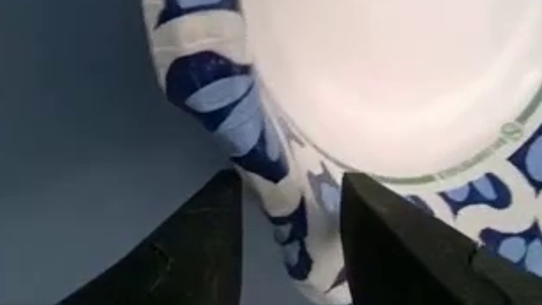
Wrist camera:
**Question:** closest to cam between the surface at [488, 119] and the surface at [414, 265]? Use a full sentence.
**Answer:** Of the surface at [488, 119] and the surface at [414, 265], the shallower in depth is the surface at [414, 265].

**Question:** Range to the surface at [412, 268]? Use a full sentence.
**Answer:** As far as I can tell, the surface at [412, 268] is 0.074 metres from the camera.

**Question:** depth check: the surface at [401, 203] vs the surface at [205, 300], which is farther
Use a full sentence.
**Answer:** Measured from the camera, the farther of the surface at [401, 203] and the surface at [205, 300] is the surface at [401, 203].

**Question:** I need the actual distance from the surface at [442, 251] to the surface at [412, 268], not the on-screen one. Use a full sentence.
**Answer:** The Euclidean distance from the surface at [442, 251] to the surface at [412, 268] measures 0.005 metres.

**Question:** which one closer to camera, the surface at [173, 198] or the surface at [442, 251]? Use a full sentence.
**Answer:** Of the surface at [173, 198] and the surface at [442, 251], the one in front from the camera's view is the surface at [442, 251].

